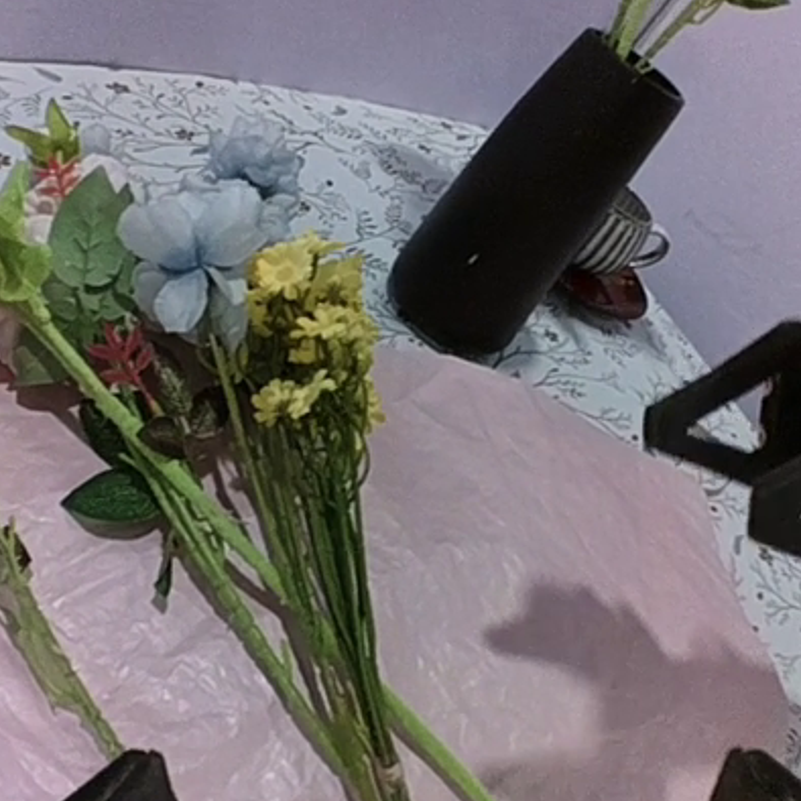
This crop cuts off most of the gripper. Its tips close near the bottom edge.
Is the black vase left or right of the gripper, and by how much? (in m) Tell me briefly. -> 0.051 m right, approximately.
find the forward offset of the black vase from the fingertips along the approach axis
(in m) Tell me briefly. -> 0.332 m along the approach axis.
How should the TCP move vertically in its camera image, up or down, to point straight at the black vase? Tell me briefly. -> Move up in the image.
